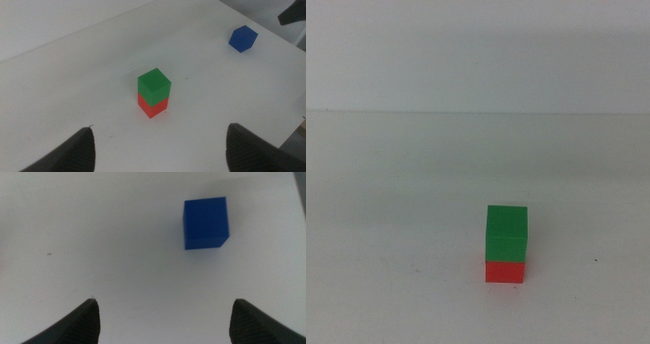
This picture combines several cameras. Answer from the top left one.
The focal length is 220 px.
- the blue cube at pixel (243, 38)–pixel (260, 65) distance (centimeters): 9.4
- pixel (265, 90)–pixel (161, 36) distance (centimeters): 34.3
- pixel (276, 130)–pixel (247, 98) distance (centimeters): 9.8
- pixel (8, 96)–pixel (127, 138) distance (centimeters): 31.7
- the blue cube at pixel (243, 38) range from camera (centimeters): 61.0
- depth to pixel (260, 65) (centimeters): 62.7
